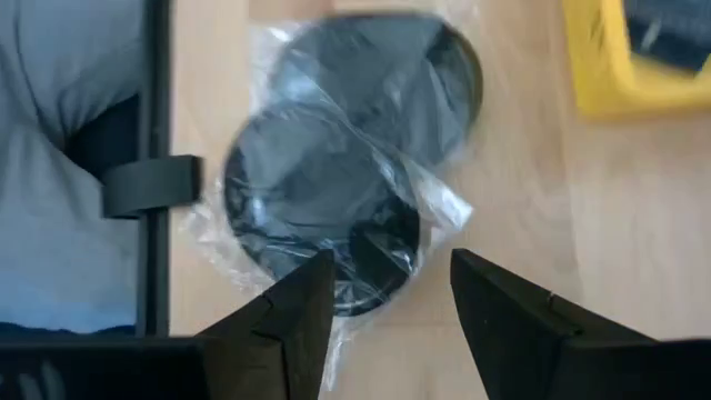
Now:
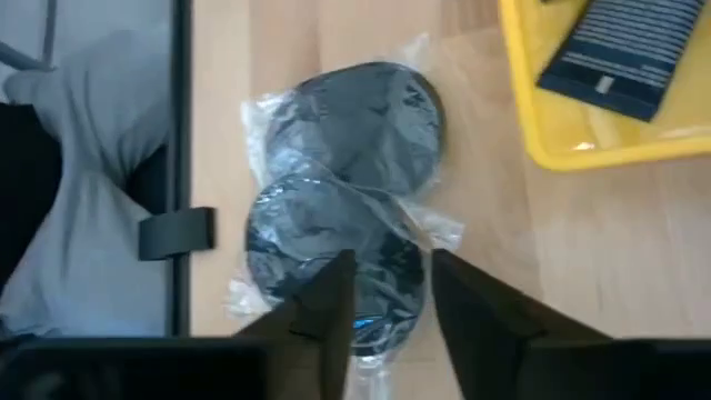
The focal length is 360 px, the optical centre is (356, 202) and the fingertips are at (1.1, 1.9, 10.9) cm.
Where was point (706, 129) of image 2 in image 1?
out of view
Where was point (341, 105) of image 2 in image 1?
[364, 48]
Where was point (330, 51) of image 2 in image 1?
out of view
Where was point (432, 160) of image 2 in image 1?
[461, 132]
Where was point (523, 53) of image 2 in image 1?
out of view
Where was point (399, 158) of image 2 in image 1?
[424, 125]
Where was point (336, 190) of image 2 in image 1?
[343, 134]
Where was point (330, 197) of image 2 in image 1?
[335, 139]
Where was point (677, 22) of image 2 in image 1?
out of view
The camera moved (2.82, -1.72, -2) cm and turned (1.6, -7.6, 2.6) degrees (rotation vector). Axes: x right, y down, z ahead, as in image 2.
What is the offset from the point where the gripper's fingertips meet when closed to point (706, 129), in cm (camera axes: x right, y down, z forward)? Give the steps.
In image 1: out of view, so can't triangulate
Estimated depth ≈ 12.9 cm
Right of the camera ≈ 12.7 cm
Down from the camera ≈ -2.6 cm
From the fingertips = (right, down, depth) - fingertips = (12.7, -2.6, 12.9) - (1.1, 1.9, 10.9) = (11.6, -4.5, 2.0) cm
Between the fingers? no
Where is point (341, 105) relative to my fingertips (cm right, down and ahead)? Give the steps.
In image 1: (364, 48)
Lens distortion: small
With the camera's turn undone = (364, 48) rotated by (-1.6, 7.6, -2.6) degrees = (405, 57)
Parallax in x = 405 - 341 = 64 px
Pixels from centre = 405 - 356 = 49 px
Depth = (focal length × move right - pixels from centre × move ahead) / parallax = (360 × 2.82 - 49 × (-2)) / 64 = (1015.2 - (-98)) / 64 = 1113.2 / 64 = 17.4 cm
Right of the camera = (x - centre x) × depth / focal length = (341 - 356) × 17.4 / 360 = -0.7 cm
Down from the camera = (y - centre y) × depth / focal length = (105 - 202) × 17.4 / 360 = -4.7 cm
From the fingertips = (right, down, depth) - fingertips = (-0.7, -4.7, 17.4) - (1.1, 1.9, 10.9) = (-1.8, -6.6, 6.5) cm
Between the fingers? no
